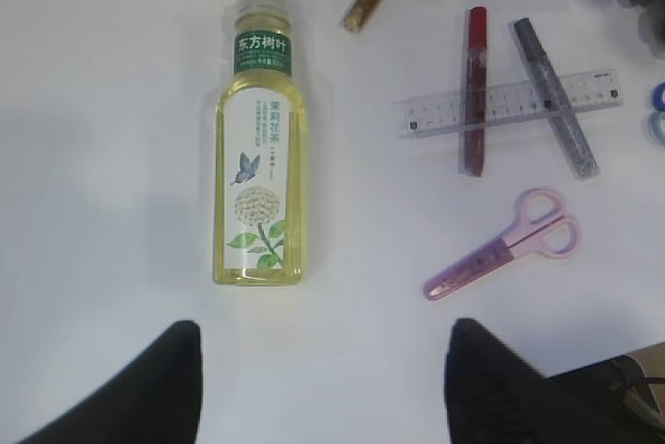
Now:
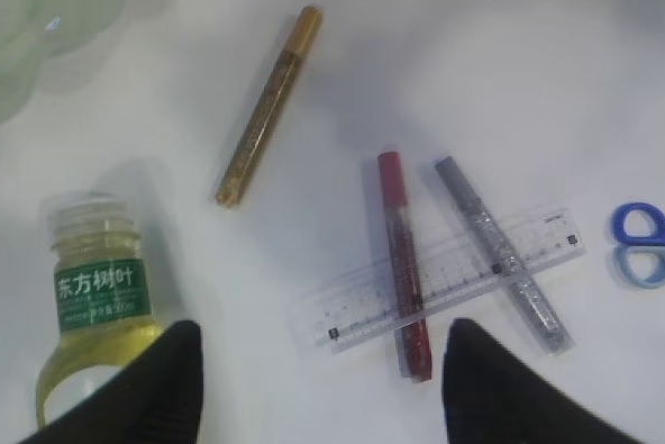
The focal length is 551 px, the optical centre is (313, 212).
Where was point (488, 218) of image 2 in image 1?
[548, 67]
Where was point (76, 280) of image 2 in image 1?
[251, 39]
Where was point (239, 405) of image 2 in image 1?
[337, 165]
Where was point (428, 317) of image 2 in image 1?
[487, 128]
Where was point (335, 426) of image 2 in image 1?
[402, 193]
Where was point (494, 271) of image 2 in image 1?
[546, 105]
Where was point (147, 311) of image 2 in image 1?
[290, 76]
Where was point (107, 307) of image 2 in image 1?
[268, 59]
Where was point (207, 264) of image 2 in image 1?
[330, 67]
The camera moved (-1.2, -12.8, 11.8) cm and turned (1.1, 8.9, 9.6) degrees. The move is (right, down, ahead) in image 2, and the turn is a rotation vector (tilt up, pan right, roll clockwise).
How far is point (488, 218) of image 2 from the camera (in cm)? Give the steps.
Same point in image 1: (548, 67)
Lens distortion: small
With the camera's turn undone = (548, 67) rotated by (-1.1, -8.9, -9.6) degrees = (427, 57)
Parallax in y = 57 − 218 = -161 px
Pixels from centre = 57 − 212 = -155 px
Depth = (focal length × move down − pixels from centre × move ahead) / parallax = (551 × (-12.8) − (-155) × 11.8) / (-161) = (-7052.8 − (-1829)) / (-161) = -5223.8 / (-161) = 32.4 cm
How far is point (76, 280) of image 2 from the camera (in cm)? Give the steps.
Same point in image 1: (251, 39)
Lens distortion: small
With the camera's turn undone = (251, 39) rotated by (-1.1, -8.9, -9.6) degrees = (135, 65)
Parallax in y = 65 − 280 = -215 px
Pixels from centre = 65 − 212 = -147 px
Depth = (focal length × move down − pixels from centre × move ahead) / parallax = (551 × (-12.8) − (-147) × 11.8) / (-215) = (-7052.8 − (-1734.6)) / (-215) = -5318.2 / (-215) = 24.7 cm
